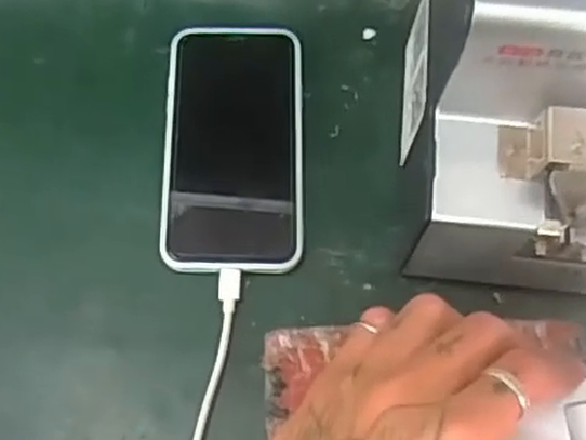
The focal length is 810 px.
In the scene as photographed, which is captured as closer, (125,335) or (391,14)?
(125,335)

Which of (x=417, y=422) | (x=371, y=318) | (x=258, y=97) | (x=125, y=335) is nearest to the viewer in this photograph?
(x=417, y=422)

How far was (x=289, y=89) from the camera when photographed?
0.455 m

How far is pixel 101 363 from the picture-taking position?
0.401 metres

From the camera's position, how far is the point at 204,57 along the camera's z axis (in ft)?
1.497

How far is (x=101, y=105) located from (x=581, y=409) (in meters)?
0.291

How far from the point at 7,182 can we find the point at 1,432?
133mm

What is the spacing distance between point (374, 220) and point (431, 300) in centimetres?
10.8

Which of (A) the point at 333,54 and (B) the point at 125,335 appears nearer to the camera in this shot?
(B) the point at 125,335

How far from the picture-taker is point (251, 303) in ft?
1.356

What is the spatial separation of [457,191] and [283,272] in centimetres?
10.4

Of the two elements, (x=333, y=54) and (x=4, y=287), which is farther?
(x=333, y=54)

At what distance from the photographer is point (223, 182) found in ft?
1.409

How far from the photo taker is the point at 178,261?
0.414 m

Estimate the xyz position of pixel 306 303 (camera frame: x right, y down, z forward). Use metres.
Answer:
(0.007, 0.043, 0.420)

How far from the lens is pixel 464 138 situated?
1.196 feet

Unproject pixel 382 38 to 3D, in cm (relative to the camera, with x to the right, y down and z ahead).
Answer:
(5.2, -10.7, 47.7)

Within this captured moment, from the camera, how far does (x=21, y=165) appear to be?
0.434 meters

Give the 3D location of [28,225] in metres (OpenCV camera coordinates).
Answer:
(-0.141, 0.003, 0.421)

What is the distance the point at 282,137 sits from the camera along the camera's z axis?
0.443 metres

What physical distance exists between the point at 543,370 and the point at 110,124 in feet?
0.863

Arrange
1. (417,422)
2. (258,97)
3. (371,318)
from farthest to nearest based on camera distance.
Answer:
(258,97) → (371,318) → (417,422)

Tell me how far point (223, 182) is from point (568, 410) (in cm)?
20.1
